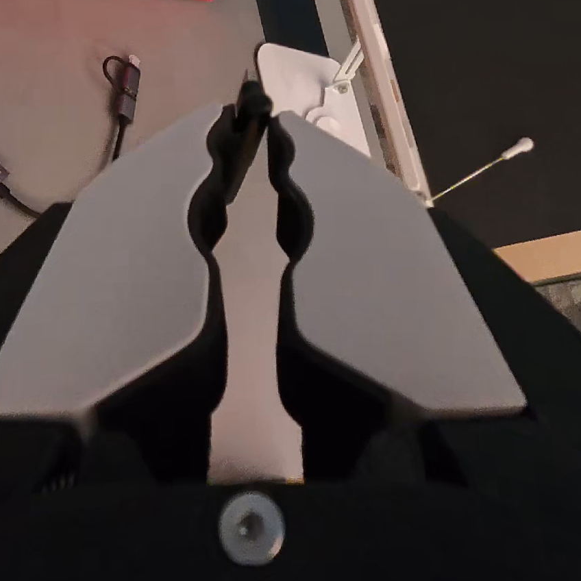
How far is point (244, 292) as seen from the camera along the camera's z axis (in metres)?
0.474

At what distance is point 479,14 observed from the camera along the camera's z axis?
41.1cm

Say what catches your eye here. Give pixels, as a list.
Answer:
- thin black USB-C cable plug (251, 105)

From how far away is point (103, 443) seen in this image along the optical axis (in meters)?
0.066

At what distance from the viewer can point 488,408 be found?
0.072m
